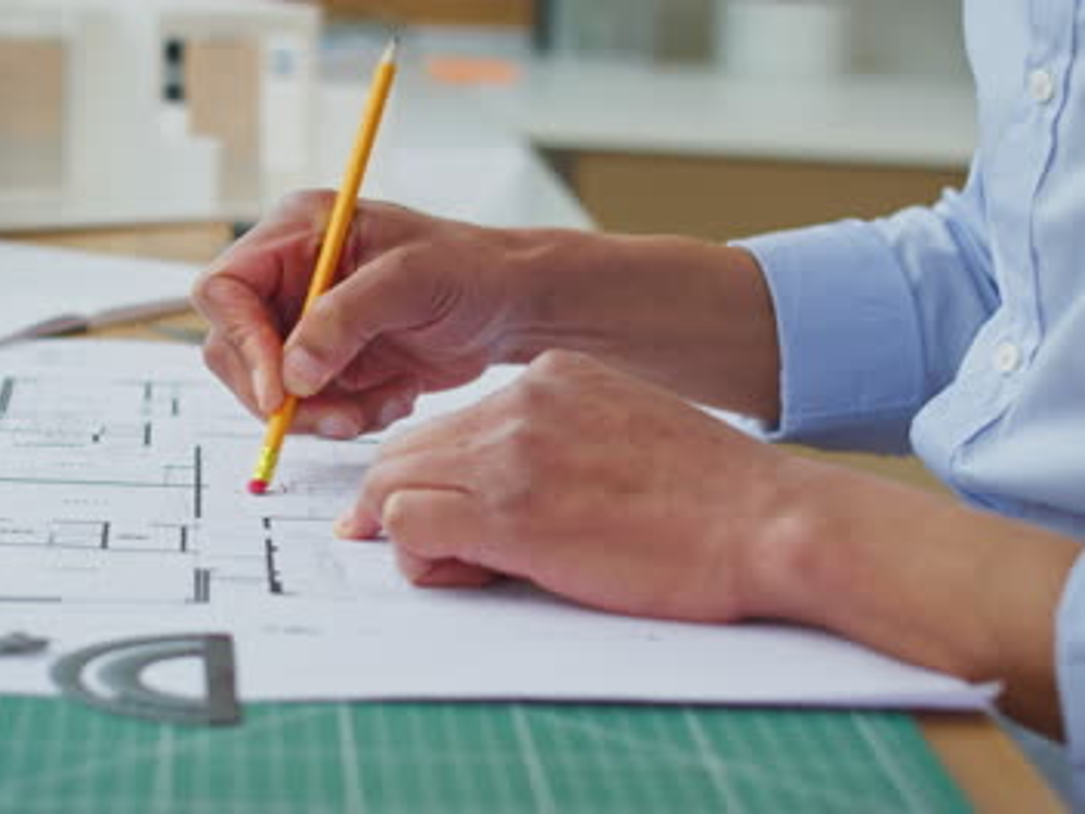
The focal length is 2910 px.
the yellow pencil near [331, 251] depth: 1144 millimetres
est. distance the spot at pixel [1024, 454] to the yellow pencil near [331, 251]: 278 millimetres
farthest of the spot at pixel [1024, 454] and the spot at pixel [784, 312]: the spot at pixel [784, 312]
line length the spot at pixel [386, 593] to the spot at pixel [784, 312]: 344 millimetres
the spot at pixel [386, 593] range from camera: 979 millimetres
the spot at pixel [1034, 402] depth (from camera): 1093 millimetres
